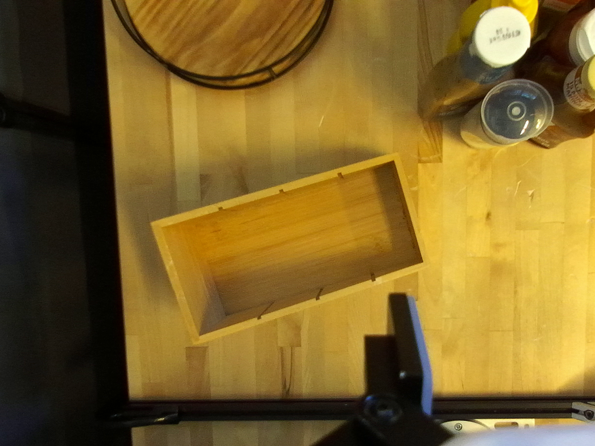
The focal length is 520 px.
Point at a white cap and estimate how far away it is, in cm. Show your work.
Pixel: (502, 28)
Edge pixels: (472, 37), (530, 37)
Size in the image = 530 - 472 = 58 px
Actual size ~ 4.1 cm
Depth = focal length * actual size / size in the image = 520 * 4.1 / 58 = 36.8 cm
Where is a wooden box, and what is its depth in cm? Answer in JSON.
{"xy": [289, 246], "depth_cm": 60.2}
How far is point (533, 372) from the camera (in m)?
0.62
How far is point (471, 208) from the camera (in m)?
0.60
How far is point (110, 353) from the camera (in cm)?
84.6
